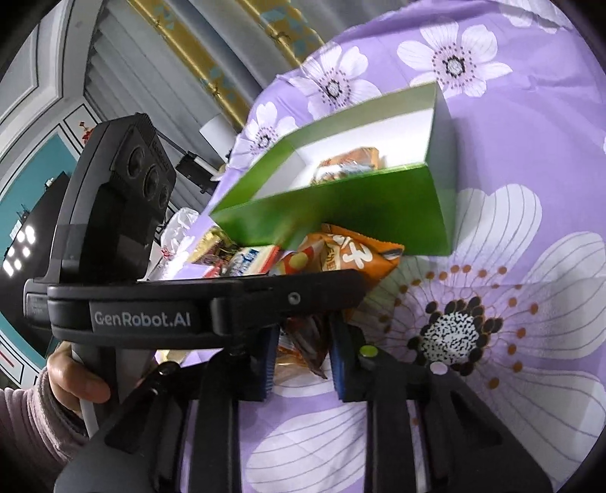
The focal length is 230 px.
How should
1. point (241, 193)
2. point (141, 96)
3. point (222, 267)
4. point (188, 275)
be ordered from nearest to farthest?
point (222, 267)
point (241, 193)
point (188, 275)
point (141, 96)

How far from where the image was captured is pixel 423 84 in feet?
0.631

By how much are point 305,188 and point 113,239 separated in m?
0.119

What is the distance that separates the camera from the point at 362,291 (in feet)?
0.342

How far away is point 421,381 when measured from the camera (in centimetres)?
6.4

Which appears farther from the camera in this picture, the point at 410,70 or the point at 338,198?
the point at 410,70

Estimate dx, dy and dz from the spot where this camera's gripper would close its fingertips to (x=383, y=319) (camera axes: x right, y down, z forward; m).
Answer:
(0.047, 0.007, 0.003)

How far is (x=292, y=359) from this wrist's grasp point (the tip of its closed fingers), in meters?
0.032

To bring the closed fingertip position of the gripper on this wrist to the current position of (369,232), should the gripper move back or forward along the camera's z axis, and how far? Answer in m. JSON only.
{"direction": "forward", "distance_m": 0.026}

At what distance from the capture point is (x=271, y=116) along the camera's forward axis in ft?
2.020

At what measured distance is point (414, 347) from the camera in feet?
0.354

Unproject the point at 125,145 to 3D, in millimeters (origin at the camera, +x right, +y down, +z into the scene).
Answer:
(-78, -45, 71)

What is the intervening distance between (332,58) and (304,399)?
2.057ft

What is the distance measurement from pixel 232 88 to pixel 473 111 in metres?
1.205

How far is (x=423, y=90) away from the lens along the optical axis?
0.198m

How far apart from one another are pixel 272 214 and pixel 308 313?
12.7 centimetres

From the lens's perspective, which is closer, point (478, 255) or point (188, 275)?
point (478, 255)

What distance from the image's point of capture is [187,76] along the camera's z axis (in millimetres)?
994

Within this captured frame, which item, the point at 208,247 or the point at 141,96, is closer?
the point at 208,247

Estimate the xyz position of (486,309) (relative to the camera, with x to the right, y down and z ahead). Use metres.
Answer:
(0.098, 0.033, 0.094)

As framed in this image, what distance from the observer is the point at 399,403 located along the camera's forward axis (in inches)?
2.04

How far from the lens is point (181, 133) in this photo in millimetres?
1368

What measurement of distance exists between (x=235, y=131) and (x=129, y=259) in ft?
4.178

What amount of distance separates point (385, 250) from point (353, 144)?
24.9cm

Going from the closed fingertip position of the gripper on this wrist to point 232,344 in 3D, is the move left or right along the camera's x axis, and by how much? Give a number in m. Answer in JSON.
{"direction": "left", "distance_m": 0.020}

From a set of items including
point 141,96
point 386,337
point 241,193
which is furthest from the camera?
point 141,96

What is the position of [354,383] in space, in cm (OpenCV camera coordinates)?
(1.7, 4.6, 6.8)
